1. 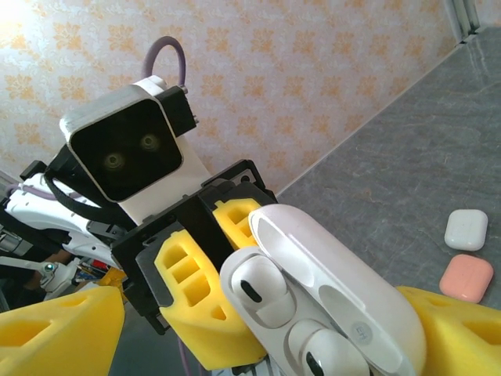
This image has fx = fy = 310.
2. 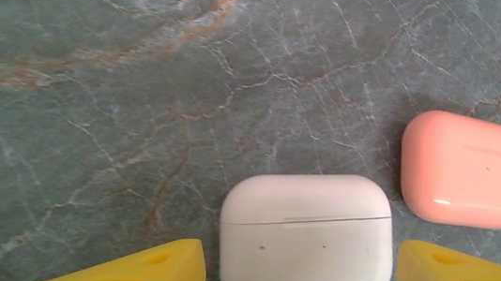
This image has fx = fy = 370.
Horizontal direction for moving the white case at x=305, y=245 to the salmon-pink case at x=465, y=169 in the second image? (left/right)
right

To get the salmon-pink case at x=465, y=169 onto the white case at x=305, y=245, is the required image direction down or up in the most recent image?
down

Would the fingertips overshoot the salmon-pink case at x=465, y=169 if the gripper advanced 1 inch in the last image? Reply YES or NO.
NO

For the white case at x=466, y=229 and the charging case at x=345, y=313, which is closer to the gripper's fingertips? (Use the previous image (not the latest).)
charging case

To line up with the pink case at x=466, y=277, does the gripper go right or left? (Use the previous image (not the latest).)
right

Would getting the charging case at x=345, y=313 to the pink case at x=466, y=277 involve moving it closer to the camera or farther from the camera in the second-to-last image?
farther

